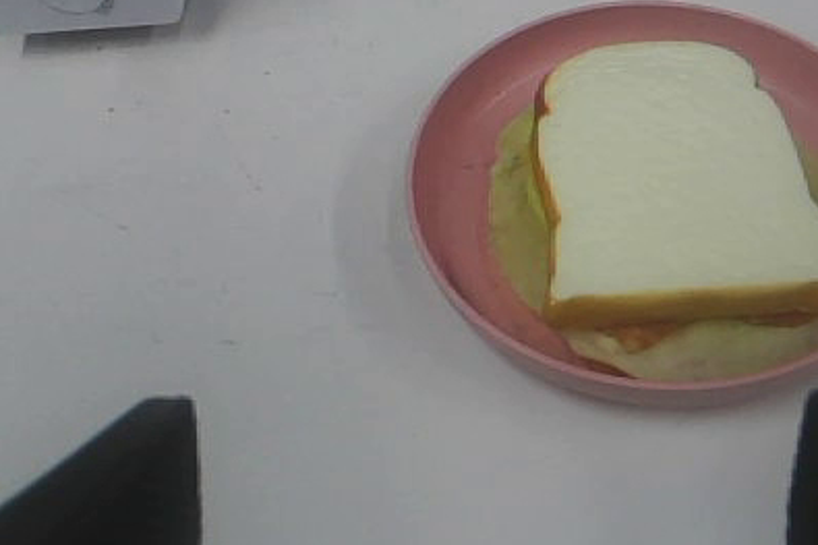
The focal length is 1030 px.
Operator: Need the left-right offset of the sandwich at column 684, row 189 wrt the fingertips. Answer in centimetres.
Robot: 7.7 cm to the right
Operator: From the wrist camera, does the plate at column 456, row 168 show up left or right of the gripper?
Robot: left
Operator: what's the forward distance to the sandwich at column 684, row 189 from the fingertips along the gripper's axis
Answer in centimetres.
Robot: ~26.4 cm
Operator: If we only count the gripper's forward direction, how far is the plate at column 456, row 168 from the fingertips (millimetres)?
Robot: ~330 mm
